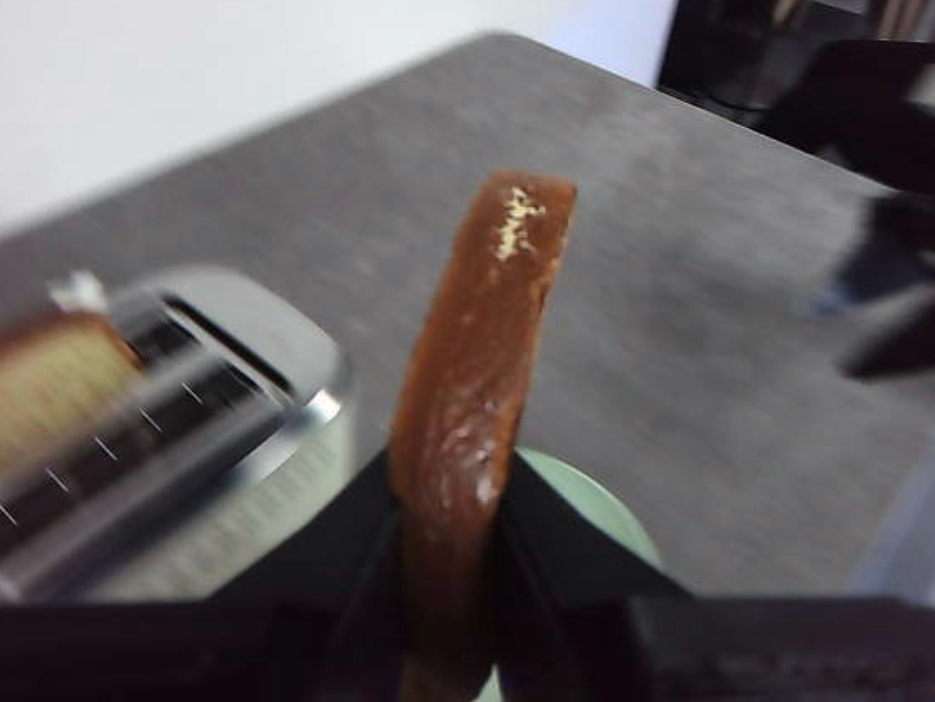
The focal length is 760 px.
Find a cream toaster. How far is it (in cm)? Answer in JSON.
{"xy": [224, 399], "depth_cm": 39.3}
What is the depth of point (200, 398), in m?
0.393
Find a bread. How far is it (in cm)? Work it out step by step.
Pixel: (485, 340)
Edge pixels: (392, 423), (513, 445)
Apparent span = √((513 - 392)² + (445 - 423)²) = 123 px
Real span ≈ 1.6 cm
Distance = focal length · real span / apparent span = 760 · 1.6 / 123 = 9.9 cm
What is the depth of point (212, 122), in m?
0.886
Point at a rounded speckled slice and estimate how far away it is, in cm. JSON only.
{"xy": [14, 399], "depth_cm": 35.9}
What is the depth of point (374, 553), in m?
0.089
